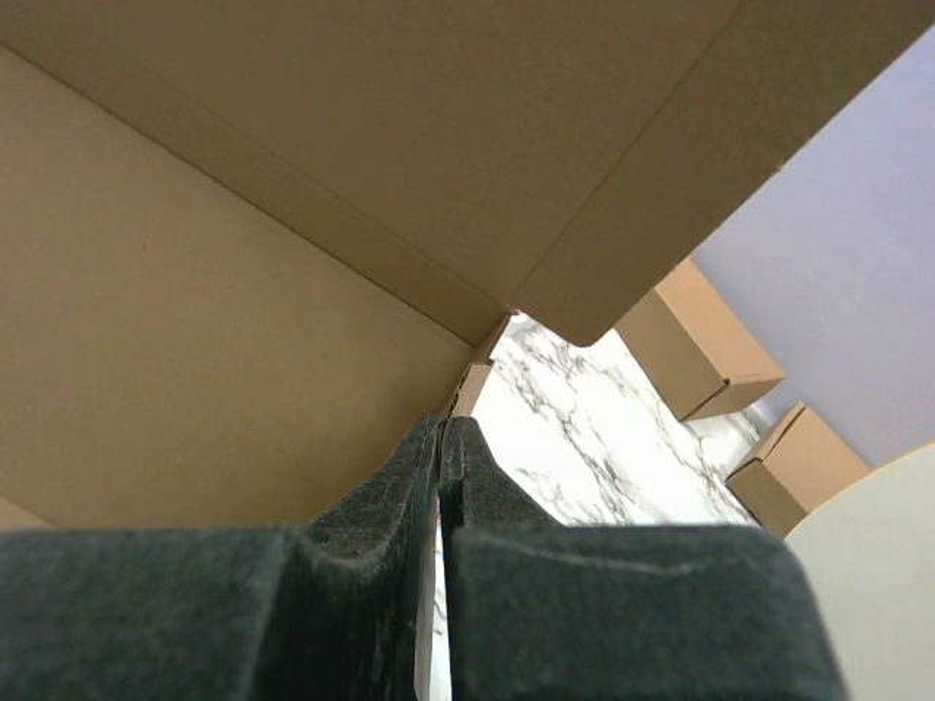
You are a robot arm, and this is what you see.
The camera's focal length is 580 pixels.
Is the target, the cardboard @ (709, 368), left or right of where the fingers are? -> right
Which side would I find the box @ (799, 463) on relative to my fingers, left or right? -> right
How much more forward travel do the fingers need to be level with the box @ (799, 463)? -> 12.0 centimeters
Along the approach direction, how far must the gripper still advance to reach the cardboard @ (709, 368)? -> 17.3 centimeters
